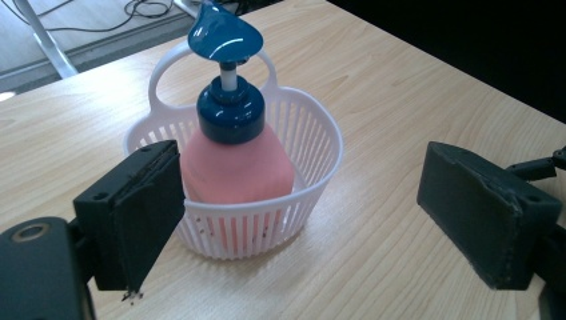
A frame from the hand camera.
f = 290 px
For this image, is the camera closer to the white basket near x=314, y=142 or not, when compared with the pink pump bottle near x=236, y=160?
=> Nope.
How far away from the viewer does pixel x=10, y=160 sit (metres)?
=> Roughly 0.279 metres.
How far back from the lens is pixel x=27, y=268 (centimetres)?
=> It's roughly 5.3 centimetres from the lens.
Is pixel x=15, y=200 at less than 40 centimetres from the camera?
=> Yep.
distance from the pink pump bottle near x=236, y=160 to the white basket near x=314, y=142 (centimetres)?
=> Straight line: 8.8 centimetres.
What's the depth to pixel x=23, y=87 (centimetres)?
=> 125.4 centimetres from the camera.
